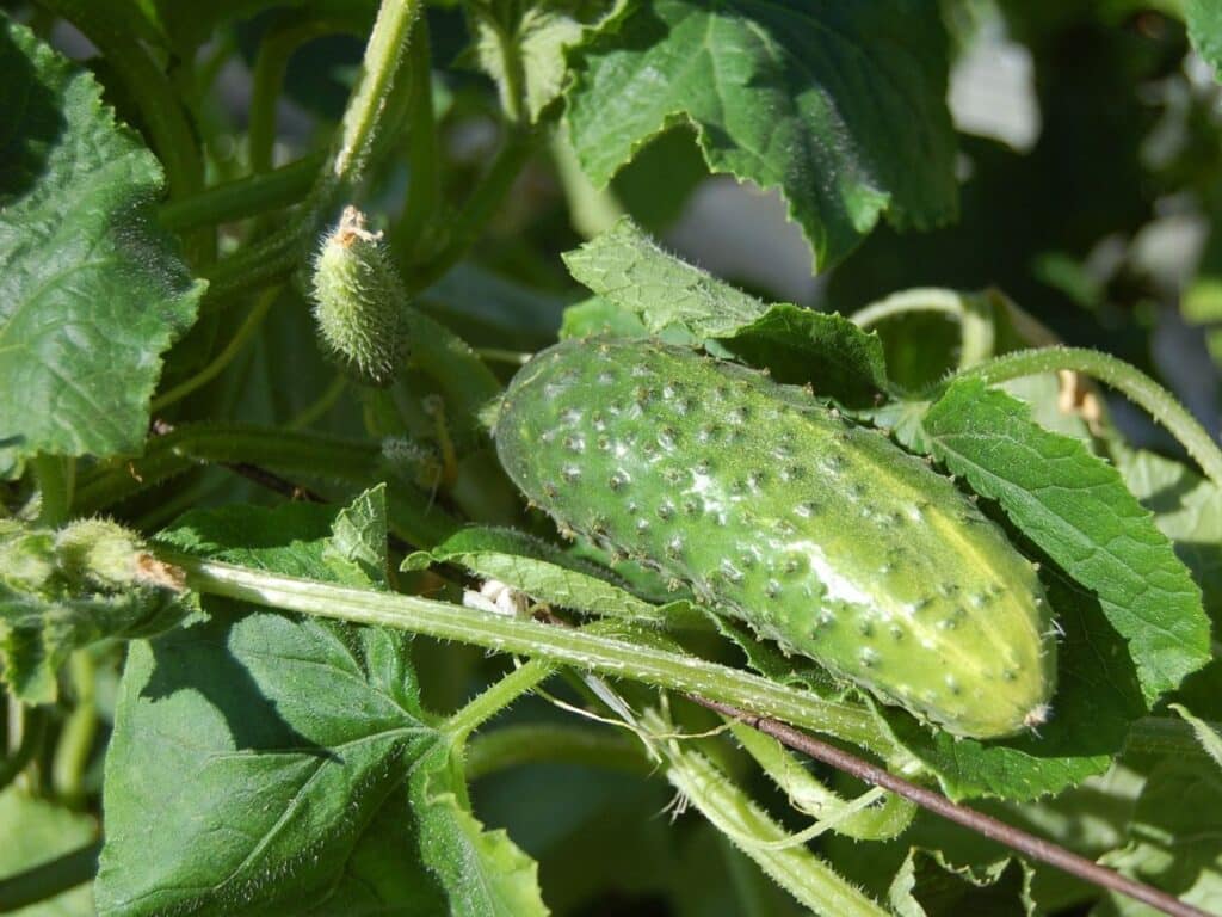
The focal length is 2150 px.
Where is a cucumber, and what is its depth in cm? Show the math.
Position in the image: (787, 523)
Endpoints: (518, 371), (1051, 675)
Size in pixels = √((1051 − 518)² + (675 − 371)²) = 614 px
Actual size ≈ 10.5 cm
Distance from the camera = focal length × actual size ÷ size in pixels = 2150 × 10.5 ÷ 614 = 36.8 cm
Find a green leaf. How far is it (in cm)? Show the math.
Position in the image: (1078, 524)
Endpoints: (951, 388), (1205, 662)
Size in pixels = √((1205 − 951)² + (662 − 388)²) = 374 px
Actual size ≈ 6.6 cm
Distance from the camera = focal length × actual size ÷ size in pixels = 2150 × 6.6 ÷ 374 = 37.9 cm
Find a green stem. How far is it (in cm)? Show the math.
Position in the image: (538, 642)
Endpoints: (165, 557), (893, 746)
Size in pixels = √((893 − 165)² + (746 − 557)²) = 752 px
Actual size ≈ 13.0 cm
Distance from the camera = focal length × actual size ÷ size in pixels = 2150 × 13.0 ÷ 752 = 37.2 cm
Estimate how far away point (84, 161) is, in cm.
38.3
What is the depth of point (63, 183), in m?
0.381
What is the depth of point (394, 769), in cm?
38.9
